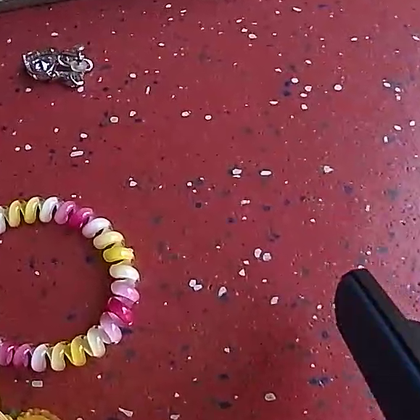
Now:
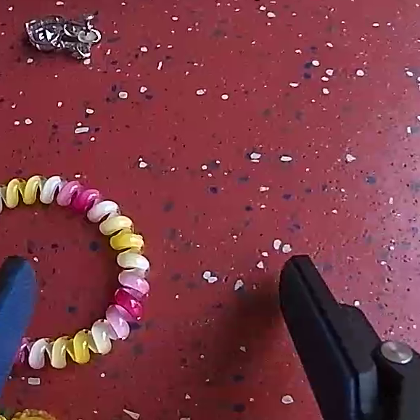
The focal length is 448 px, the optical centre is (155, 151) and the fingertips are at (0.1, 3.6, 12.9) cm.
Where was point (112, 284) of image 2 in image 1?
[105, 293]
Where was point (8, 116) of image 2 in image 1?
[9, 142]
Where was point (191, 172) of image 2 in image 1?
[177, 188]
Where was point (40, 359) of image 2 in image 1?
[42, 363]
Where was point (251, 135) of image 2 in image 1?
[233, 152]
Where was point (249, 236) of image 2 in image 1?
[232, 246]
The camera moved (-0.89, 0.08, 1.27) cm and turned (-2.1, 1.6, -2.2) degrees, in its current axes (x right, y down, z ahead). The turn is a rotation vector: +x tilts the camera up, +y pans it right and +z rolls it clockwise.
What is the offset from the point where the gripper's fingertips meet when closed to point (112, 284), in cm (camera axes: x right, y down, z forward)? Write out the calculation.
Match in image 1: (105, 293)
Lens distortion: too large to triangulate
Estimated depth ~ 13.3 cm
Right of the camera ~ -1.3 cm
Down from the camera ~ 4.1 cm
From the fingertips = (right, down, depth) - fingertips = (-1.3, 4.1, 13.3) - (0.1, 3.6, 12.9) = (-1.4, 0.5, 0.4) cm
If I closed now, would that point be between the fingertips? yes
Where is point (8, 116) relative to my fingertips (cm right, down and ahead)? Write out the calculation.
Match in image 1: (9, 142)
Lens distortion: small
Without the rotation = (9, 142) rotated by (2.1, -1.6, 2.2) degrees = (-4, 119)
Disparity in x = -4 - 8 = -12 px
Pixels from centre = -4 - 155 = -159 px
Depth = (focal length * move right - pixels from centre * move ahead) / disparity = (448 * (-0.89) - (-159) * 1.27) / (-12) = (-398.72 - (-201.93)) / (-12) = -196.79 / (-12) = 16.4 cm
Right of the camera ~ -5.6 cm
Down from the camera ~ -1.3 cm
From the fingertips = (right, down, depth) - fingertips = (-5.6, -1.3, 16.4) - (0.1, 3.6, 12.9) = (-5.7, -4.9, 3.5) cm
If I closed now, would that point be between the fingertips? no
